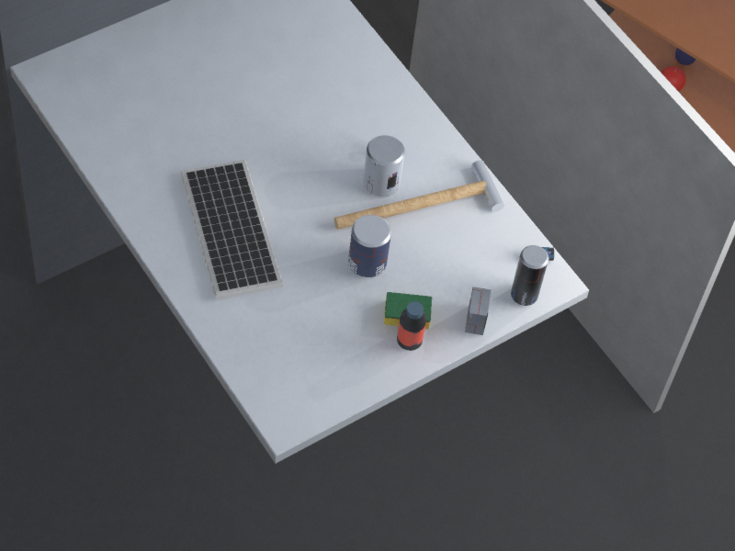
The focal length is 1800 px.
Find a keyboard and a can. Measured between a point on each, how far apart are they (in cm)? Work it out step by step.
Keyboard: pixel (231, 230), depth ≈ 343.0 cm
Can: pixel (383, 165), depth ≈ 343.2 cm
Difference across the image ≈ 31.6 cm
Depth difference = 343.2 − 343.0 = 0.2 cm
Total distance = √(difference across the image² + depth difference²) = √(31.6² + 0.2²) = 31.6 cm
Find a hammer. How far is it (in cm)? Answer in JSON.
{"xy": [434, 198], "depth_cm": 349.9}
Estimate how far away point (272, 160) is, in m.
3.551
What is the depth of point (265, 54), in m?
3.702
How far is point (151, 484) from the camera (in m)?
4.016
